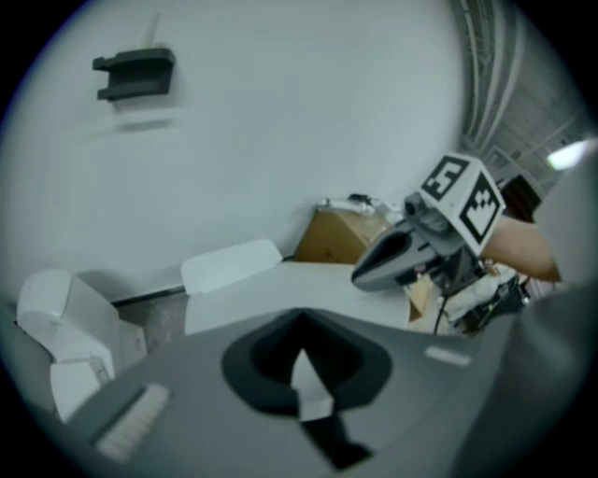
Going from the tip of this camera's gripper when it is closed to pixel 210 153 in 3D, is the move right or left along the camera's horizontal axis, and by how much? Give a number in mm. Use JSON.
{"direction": "left", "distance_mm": 283}

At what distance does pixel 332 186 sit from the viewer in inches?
30.70

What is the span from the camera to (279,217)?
0.749 m

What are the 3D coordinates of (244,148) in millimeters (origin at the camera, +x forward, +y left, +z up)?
(393, 185, 300)

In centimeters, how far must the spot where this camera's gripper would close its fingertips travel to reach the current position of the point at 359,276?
8.5

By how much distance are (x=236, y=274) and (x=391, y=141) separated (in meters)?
1.177

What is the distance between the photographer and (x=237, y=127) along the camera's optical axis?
331 mm

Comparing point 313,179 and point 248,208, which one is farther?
point 313,179

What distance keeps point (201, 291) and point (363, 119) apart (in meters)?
0.980

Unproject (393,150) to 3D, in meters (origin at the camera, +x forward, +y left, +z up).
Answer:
(0.810, -0.674, 0.654)

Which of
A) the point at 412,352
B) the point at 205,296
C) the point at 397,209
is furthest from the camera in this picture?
the point at 397,209

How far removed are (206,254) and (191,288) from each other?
0.144 m

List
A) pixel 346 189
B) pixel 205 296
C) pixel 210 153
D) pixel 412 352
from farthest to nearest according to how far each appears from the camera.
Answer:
pixel 346 189
pixel 205 296
pixel 210 153
pixel 412 352

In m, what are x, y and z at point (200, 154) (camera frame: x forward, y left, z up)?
(0.328, 0.300, 0.258)

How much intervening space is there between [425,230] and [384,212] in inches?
46.66

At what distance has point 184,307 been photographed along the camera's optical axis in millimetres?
682

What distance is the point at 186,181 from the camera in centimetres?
35.8

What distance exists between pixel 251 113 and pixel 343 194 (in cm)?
73.5

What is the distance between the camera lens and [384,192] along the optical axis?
1249mm

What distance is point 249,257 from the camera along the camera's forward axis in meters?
0.555

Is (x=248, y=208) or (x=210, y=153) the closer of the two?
(x=210, y=153)

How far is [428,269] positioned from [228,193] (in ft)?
1.930

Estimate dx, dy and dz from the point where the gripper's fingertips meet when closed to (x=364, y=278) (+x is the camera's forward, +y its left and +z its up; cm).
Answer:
(4.8, -6.9, 0.7)

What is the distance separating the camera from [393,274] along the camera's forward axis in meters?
0.135

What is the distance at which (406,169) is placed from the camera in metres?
1.136

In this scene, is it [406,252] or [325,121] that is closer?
[406,252]

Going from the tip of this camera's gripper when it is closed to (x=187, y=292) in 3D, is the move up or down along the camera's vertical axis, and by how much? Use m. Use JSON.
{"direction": "down", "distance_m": 0.119}
